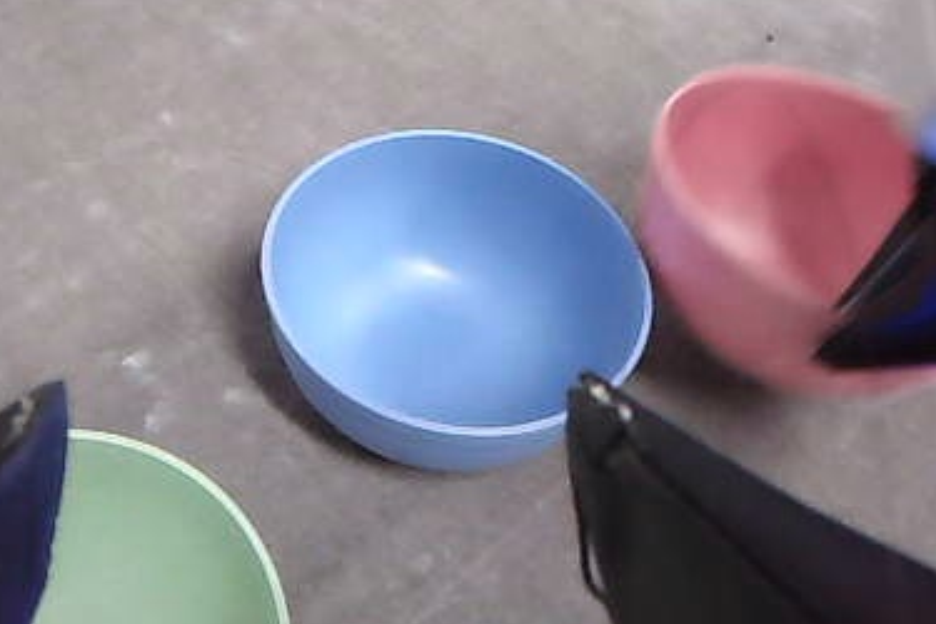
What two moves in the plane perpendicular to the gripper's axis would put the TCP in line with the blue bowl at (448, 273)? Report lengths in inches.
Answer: Move 2.2 inches right and 5.6 inches down.
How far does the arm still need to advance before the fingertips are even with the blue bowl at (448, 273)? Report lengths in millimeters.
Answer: 348 millimeters ahead.
